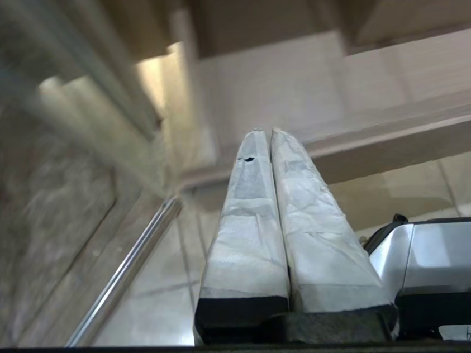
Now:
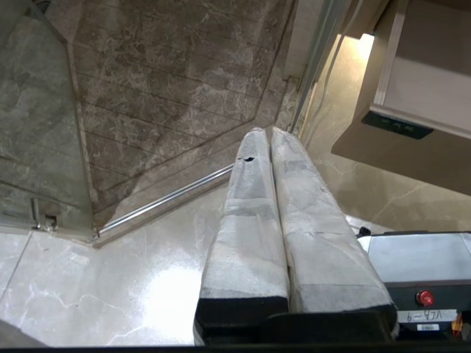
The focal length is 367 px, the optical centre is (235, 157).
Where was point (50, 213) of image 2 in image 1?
out of view
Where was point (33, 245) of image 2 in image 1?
out of view
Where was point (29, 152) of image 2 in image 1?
out of view
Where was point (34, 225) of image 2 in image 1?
out of view
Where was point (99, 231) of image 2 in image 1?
out of view
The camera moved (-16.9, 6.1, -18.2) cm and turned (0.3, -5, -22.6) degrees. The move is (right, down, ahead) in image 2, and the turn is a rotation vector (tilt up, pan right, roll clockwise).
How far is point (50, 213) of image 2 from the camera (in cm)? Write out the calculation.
Same point in image 1: out of view, so can't triangulate
Estimated depth ≈ 65.2 cm
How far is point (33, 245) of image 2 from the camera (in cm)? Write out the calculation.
Same point in image 1: out of view, so can't triangulate
Estimated depth ≈ 86.1 cm
